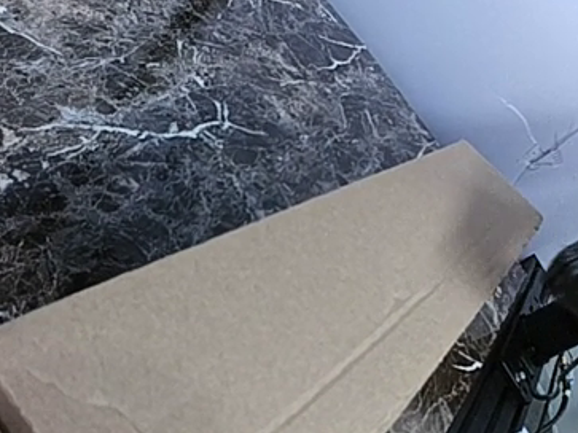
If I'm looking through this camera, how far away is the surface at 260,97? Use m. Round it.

0.52 meters

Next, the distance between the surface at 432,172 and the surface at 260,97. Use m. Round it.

0.32 meters

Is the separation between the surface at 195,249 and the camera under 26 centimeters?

yes

